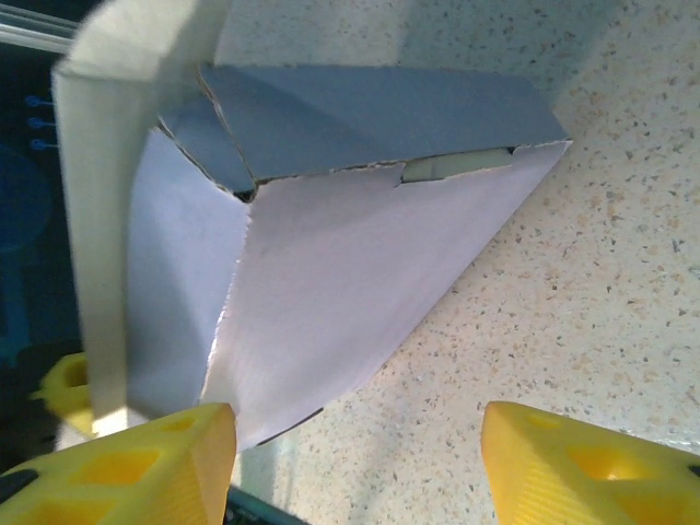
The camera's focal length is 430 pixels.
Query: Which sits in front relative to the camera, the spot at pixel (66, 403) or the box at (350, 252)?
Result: box at (350, 252)
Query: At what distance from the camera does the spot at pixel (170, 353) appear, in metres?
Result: 0.130
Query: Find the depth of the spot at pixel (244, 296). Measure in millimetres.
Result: 105
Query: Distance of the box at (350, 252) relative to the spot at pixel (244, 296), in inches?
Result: 1.3
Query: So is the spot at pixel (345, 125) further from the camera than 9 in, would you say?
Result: no
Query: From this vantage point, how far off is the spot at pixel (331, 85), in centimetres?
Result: 10.7
